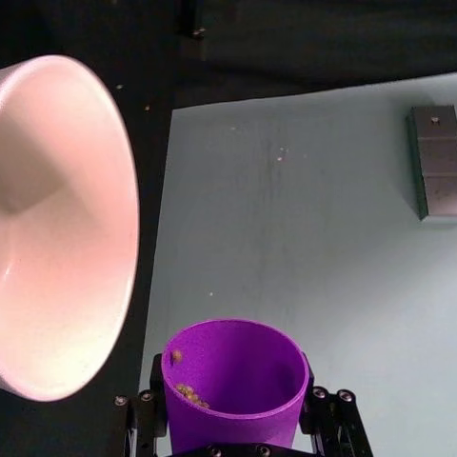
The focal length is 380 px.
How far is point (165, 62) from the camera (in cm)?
54.1
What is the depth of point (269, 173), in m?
0.872
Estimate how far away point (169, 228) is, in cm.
86.4
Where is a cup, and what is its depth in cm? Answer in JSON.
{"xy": [18, 192], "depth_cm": 19.9}
